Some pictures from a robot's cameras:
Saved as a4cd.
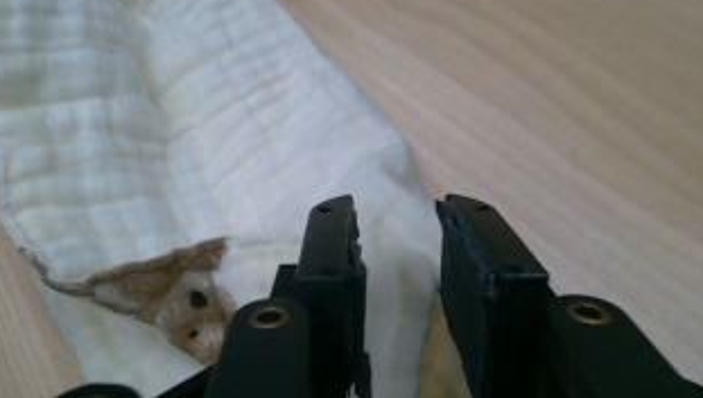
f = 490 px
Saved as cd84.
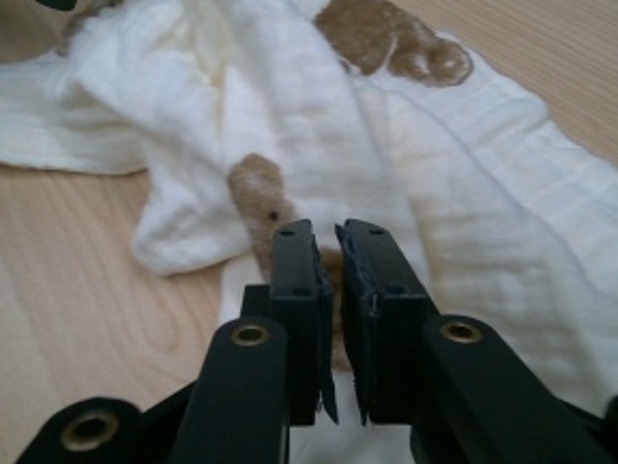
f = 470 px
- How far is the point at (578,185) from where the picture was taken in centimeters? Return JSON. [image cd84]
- {"answer_cm": 14.2}
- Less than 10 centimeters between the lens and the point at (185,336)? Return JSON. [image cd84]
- {"answer": false}
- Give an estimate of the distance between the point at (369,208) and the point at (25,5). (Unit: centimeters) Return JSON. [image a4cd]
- {"answer_cm": 13.8}
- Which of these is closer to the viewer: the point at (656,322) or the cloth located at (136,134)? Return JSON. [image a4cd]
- {"answer": "point at (656,322)"}
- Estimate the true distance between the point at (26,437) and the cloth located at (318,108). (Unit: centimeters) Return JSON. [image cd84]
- {"answer_cm": 11.9}
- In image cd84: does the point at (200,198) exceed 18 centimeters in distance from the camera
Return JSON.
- {"answer": false}
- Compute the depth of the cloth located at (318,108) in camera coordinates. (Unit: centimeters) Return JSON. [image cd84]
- {"answer_cm": 11.4}
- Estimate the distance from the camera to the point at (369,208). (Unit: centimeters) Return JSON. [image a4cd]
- {"answer_cm": 13.0}
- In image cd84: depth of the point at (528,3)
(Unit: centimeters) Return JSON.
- {"answer_cm": 19.7}
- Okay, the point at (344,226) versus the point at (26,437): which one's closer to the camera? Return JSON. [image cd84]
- {"answer": "point at (344,226)"}
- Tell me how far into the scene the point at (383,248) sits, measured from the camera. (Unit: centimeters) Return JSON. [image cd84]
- {"answer_cm": 8.9}
